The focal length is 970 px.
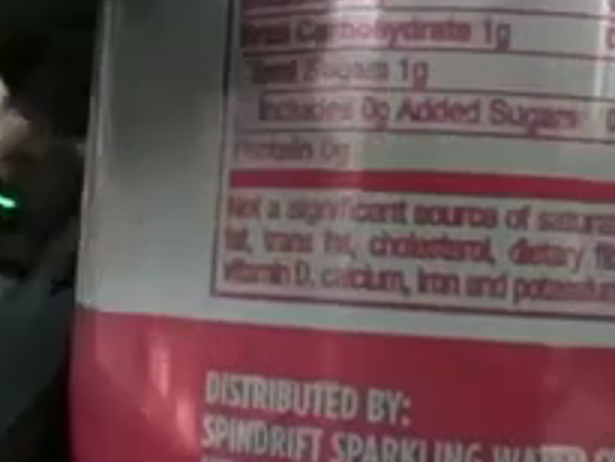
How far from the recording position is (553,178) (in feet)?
0.213

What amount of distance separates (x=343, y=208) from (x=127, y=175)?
0.019m

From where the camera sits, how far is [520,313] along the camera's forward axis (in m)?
0.064

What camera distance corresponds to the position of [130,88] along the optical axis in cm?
7.5

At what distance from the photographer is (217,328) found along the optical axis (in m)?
0.069

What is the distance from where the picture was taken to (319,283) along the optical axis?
0.066 meters

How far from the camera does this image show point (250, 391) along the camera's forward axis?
67mm

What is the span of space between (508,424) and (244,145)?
0.026 metres

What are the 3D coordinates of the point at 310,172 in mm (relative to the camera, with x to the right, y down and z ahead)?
(0, -4, 66)

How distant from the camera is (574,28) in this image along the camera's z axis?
66mm

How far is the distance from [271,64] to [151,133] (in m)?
0.012

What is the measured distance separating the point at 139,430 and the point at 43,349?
0.059 ft

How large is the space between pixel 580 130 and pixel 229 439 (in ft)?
0.104

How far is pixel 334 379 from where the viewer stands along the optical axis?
65mm

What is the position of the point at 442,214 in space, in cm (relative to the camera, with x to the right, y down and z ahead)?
(0.9, -0.1, 6.4)

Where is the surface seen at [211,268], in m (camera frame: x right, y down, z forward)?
(-0.007, 0.003, 0.069)

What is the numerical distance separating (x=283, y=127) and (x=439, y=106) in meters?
0.011

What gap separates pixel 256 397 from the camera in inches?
2.64
